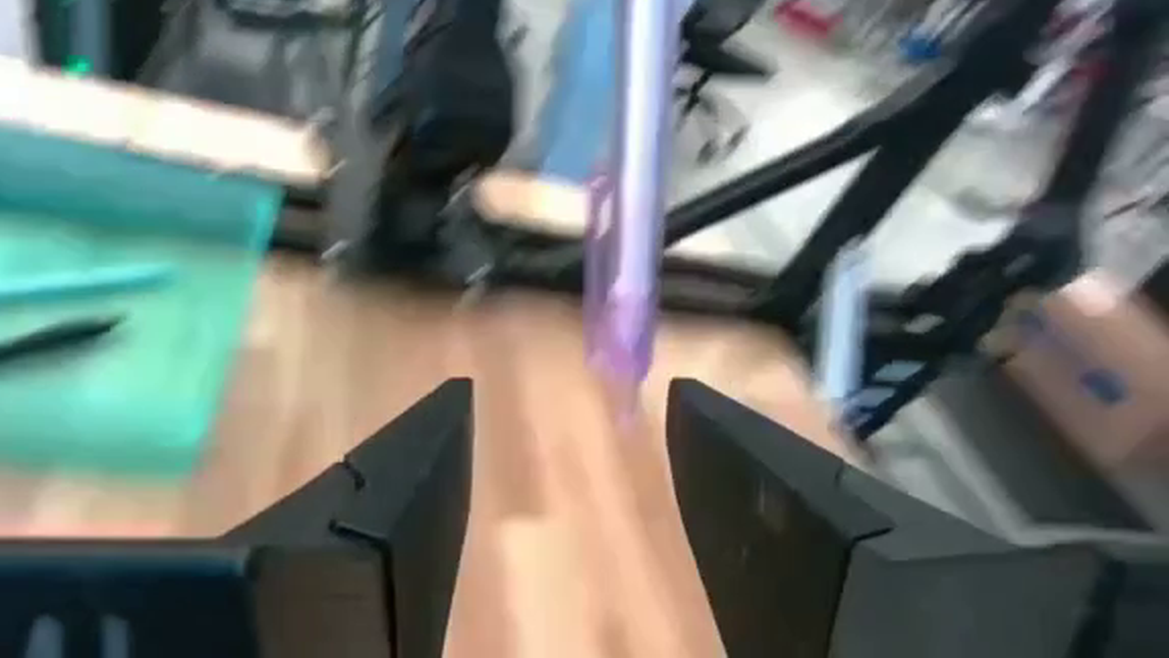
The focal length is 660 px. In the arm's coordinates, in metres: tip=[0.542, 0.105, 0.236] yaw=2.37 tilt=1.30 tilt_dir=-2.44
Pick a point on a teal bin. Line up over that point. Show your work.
Teal bin: at (35, 231)
Going straight down, the gripper lands: below the picture
Gap right in the picture ≈ -0.254 m
Gap up in the picture ≈ 0.272 m
Picture right, in the arm's axes = (cos(yaw), sin(yaw)) = (cos(2.37), sin(2.37)) = (-0.717, 0.697)
Picture up, in the arm's axes = (-sin(yaw), cos(yaw)) = (-0.697, -0.717)
Move = gap right × picture right + gap up × picture up = -0.254 × (-0.717, 0.697) + 0.272 × (-0.697, -0.717) = (-0.007, -0.372) m
Target = tip + move = (0.542, 0.105) + (-0.007, -0.372) = (0.535, -0.267) m
Length of the move = √((-0.007)² + (-0.372)²) = 0.372 m
Already lined up (within 0.02 m)? 0.372 ≥ 0.02, so no
